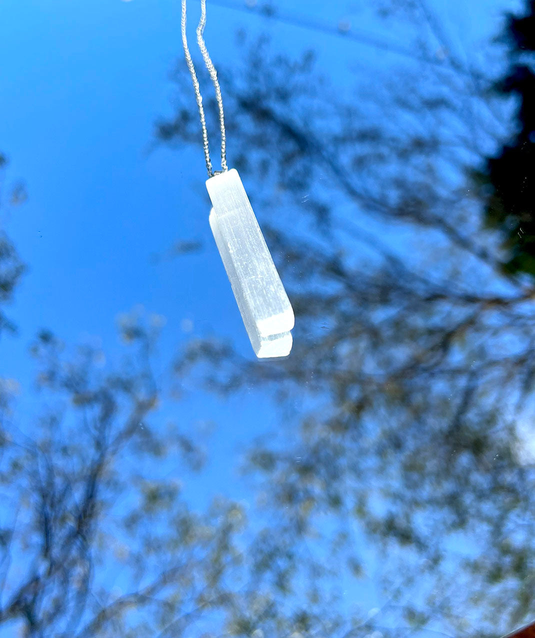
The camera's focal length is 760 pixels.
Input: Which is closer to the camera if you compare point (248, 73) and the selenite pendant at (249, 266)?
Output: selenite pendant at (249, 266)
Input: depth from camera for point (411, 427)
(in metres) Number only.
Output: 0.172
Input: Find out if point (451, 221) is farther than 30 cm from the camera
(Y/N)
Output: N
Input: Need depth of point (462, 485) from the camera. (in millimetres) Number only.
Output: 171
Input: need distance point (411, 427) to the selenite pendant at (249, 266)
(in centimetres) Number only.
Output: 5.2
